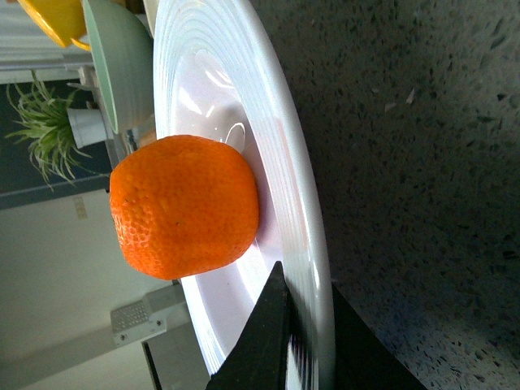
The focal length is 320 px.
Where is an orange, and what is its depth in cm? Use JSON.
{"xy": [184, 195], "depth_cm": 13.1}
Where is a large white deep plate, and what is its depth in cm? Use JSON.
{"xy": [221, 88], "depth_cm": 16.1}
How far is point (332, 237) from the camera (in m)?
0.142
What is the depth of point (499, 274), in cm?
8.3
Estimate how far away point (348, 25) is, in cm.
10.7
